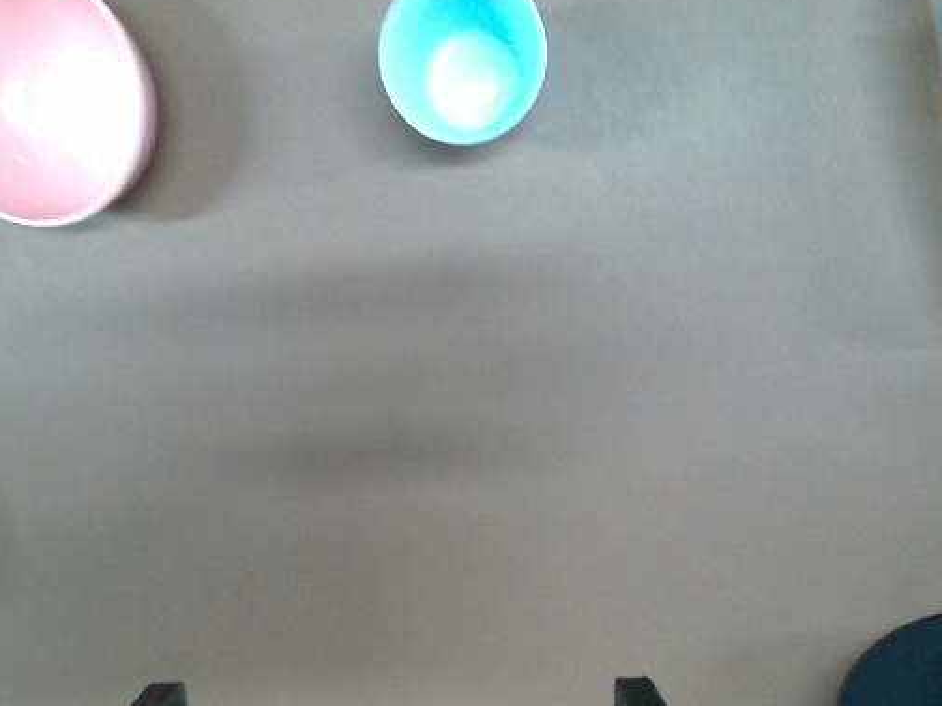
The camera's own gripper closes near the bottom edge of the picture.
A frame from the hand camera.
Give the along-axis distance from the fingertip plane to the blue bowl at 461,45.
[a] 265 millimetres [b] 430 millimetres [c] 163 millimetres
a
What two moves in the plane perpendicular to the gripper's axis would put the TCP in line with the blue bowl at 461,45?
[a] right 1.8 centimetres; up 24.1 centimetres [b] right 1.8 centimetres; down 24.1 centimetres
a
